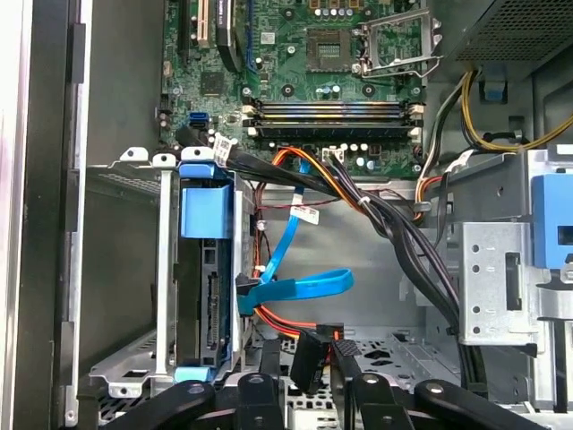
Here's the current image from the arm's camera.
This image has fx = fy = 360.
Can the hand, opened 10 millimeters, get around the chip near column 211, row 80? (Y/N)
N.
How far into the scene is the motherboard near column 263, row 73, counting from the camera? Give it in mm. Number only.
330
